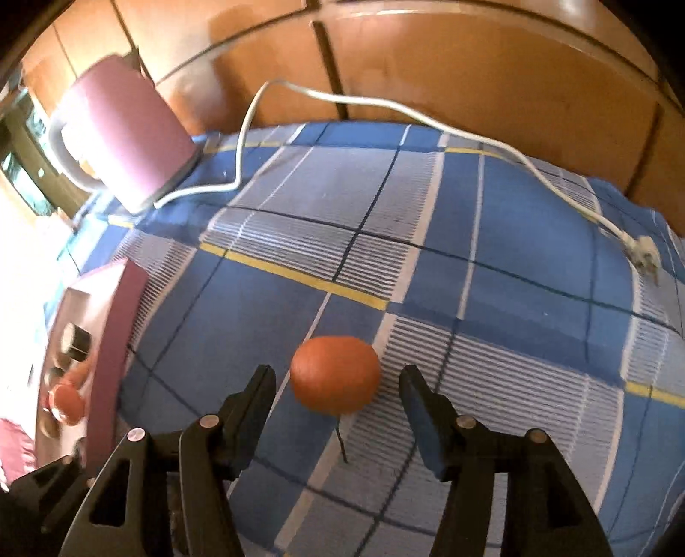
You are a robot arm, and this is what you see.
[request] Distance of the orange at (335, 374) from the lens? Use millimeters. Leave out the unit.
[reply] 101
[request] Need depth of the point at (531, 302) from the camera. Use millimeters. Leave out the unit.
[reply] 127
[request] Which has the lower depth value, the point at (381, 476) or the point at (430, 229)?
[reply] point at (381, 476)
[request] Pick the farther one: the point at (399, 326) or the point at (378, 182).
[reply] point at (378, 182)
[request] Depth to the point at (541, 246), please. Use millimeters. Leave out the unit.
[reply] 135
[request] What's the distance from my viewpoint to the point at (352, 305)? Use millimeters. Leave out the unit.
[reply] 152
